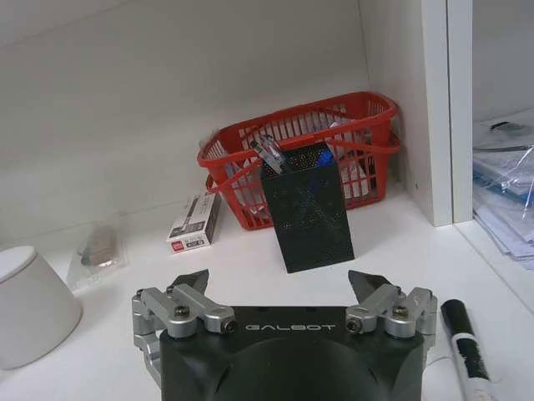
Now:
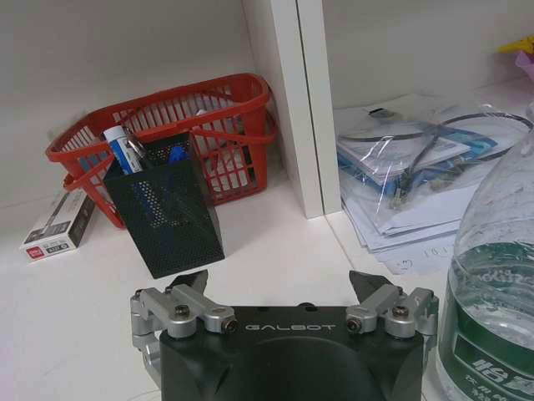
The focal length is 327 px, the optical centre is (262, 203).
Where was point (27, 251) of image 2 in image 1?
[172, 244]
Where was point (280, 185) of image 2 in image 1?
[399, 196]
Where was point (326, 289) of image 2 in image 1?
[469, 292]
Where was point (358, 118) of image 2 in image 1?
[481, 132]
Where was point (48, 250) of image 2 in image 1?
[188, 244]
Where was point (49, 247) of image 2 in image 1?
[189, 242]
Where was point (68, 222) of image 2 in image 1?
[203, 222]
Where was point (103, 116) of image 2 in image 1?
[231, 132]
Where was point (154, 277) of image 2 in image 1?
[288, 272]
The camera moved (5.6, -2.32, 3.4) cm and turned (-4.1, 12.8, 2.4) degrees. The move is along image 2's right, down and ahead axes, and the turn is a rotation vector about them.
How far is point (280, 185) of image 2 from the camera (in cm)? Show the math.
In image 1: (399, 196)
Lens distortion: small
Without the rotation = (399, 196) rotated by (4.1, -12.8, -2.4) degrees = (319, 170)
Parallax in x = 319 − 280 = 39 px
Pixels from centre = 319 − 262 = 57 px
Depth = (focal length × move right − pixels from centre × move ahead) ÷ parallax = (327 × 5.6 − 57 × 3.4) ÷ 39 = (1831.2 − 193.8) ÷ 39 = 1637.4 ÷ 39 = 42.0 cm
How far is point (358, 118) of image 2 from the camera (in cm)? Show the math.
In image 1: (481, 132)
Lens distortion: small
Without the rotation = (481, 132) rotated by (4.1, -12.8, -2.4) degrees = (387, 109)
Parallax in x = 387 − 358 = 29 px
Pixels from centre = 387 − 262 = 125 px
Depth = (focal length × move right − pixels from centre × move ahead) ÷ parallax = (327 × 5.6 − 125 × 3.4) ÷ 29 = (1831.2 − 425) ÷ 29 = 1406.2 ÷ 29 = 48.5 cm
